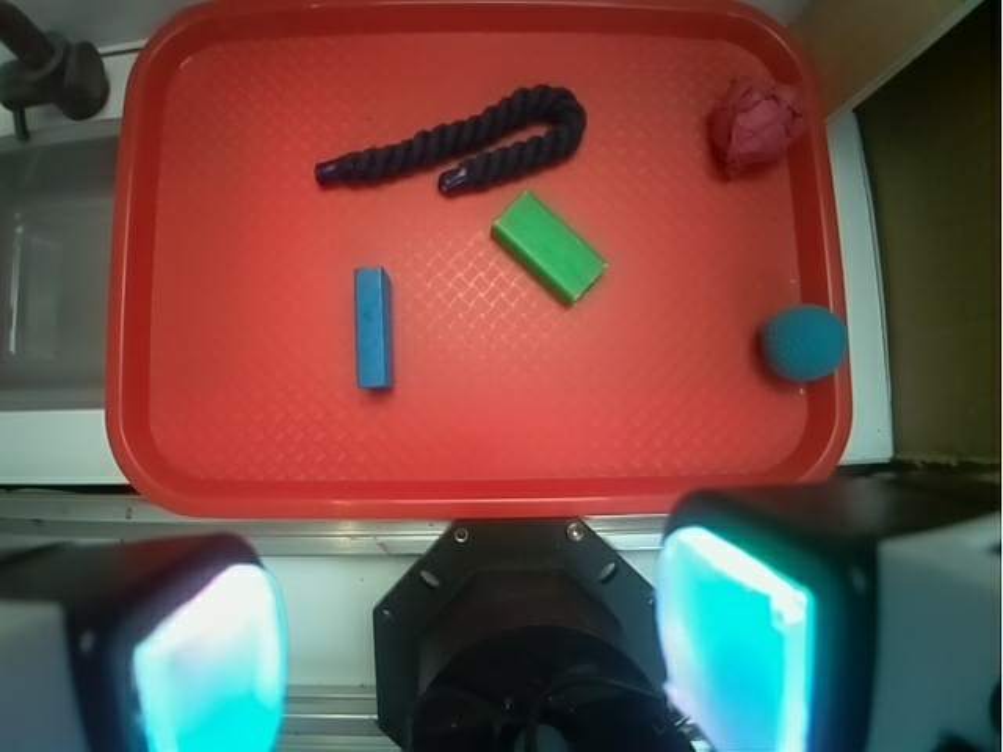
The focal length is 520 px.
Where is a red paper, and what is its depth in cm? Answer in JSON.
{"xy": [756, 127], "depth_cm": 26.7}
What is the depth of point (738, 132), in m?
0.271
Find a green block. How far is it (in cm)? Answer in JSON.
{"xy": [549, 245], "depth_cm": 27.8}
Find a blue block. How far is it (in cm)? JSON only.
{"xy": [373, 328], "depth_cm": 26.8}
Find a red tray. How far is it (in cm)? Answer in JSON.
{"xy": [472, 472], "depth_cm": 28.4}
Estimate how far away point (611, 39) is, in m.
0.301
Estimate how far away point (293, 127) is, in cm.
29.4
